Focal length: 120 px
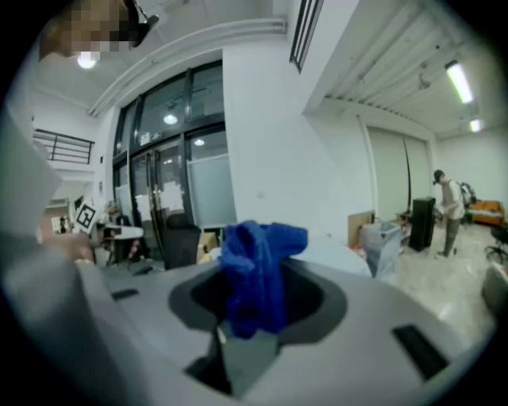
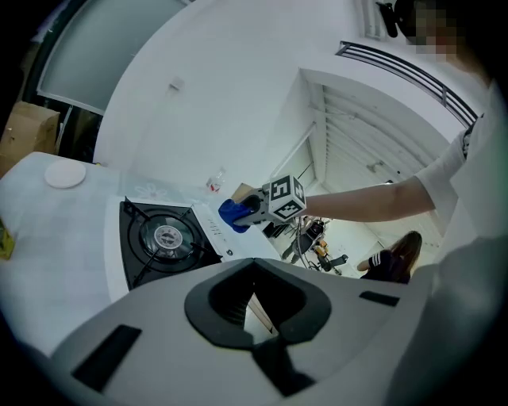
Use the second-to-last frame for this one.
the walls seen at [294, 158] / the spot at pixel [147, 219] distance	3.15 meters
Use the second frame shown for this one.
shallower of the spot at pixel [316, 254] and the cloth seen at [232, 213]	the cloth seen at [232, 213]
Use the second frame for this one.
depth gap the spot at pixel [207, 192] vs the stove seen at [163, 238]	0.32 meters
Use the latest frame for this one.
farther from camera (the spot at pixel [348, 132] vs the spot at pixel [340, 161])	the spot at pixel [340, 161]
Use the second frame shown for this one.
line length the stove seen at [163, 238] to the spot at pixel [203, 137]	1.06 meters
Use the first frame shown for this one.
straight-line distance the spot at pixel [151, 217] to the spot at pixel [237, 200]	2.04 meters
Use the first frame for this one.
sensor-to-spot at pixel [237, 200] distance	1.66 meters
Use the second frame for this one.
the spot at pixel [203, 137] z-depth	1.01 meters
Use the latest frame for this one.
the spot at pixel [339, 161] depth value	2.74 meters
